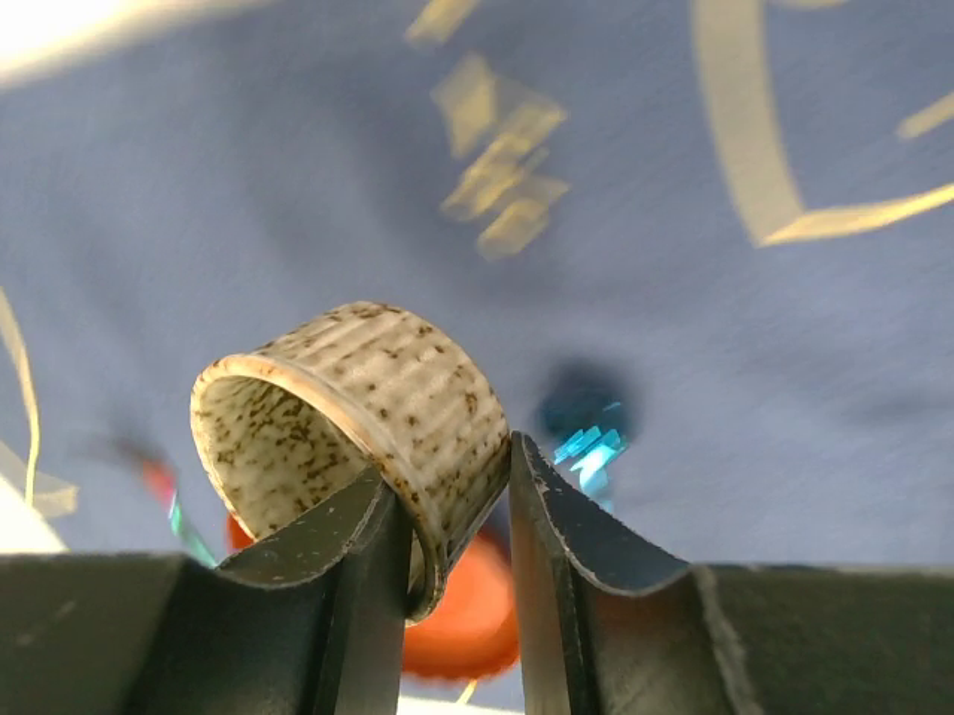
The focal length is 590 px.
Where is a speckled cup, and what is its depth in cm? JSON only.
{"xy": [365, 386], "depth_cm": 10.8}
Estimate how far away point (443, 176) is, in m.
0.195
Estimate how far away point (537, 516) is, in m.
0.092
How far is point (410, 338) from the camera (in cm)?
12.3
